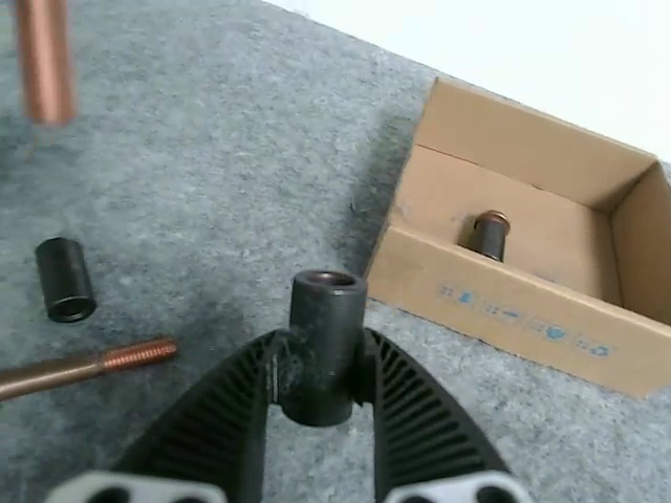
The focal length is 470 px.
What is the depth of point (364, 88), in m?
0.372
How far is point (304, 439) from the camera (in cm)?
18.3
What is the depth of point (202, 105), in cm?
30.9
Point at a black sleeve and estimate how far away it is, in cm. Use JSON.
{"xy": [325, 304], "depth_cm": 11.1}
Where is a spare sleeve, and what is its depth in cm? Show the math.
Pixel: (64, 279)
Opposite edges: (54, 238), (74, 322)
Span in pixels = sqrt((74 - 54)^2 + (322 - 238)^2) = 86 px
Real span: about 3.8 cm
Distance from the camera = focal length * real span / span in pixels = 470 * 3.8 / 86 = 20.8 cm
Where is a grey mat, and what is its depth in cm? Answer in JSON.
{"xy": [209, 157], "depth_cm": 27.8}
